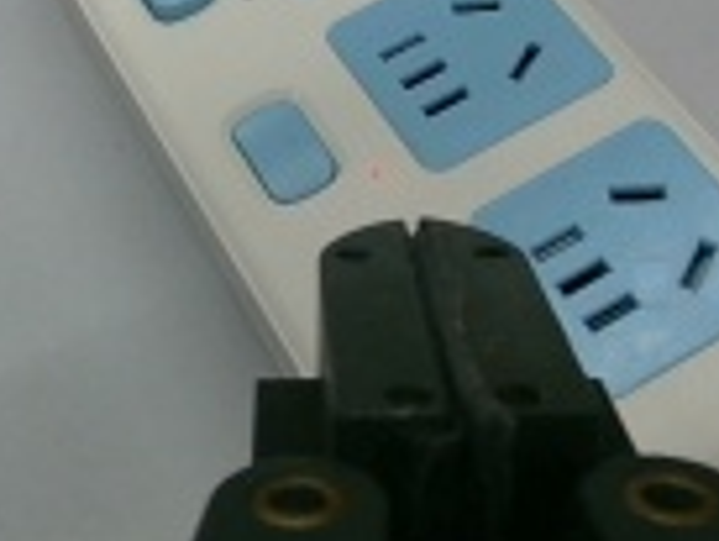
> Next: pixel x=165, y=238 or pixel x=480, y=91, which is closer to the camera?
Pixel x=480, y=91, it seems.
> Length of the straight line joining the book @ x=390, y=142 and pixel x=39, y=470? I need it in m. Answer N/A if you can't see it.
N/A
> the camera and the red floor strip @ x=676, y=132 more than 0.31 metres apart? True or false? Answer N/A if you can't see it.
N/A
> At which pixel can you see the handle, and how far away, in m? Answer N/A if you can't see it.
N/A
